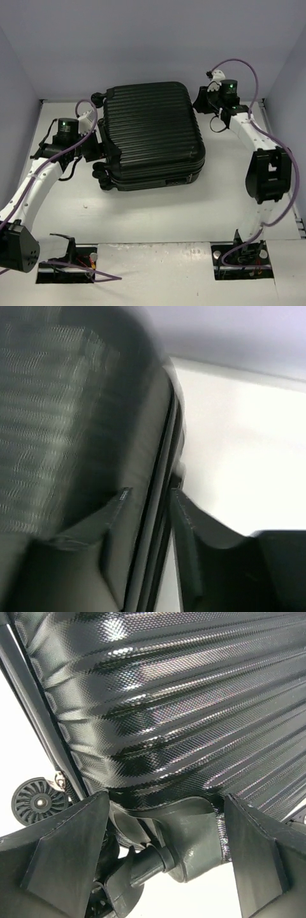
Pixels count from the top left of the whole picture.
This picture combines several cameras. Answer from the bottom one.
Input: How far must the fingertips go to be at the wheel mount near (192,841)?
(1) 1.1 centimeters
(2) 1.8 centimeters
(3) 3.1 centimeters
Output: 3
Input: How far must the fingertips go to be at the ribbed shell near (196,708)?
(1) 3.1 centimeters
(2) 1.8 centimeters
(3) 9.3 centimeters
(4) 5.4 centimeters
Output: 4
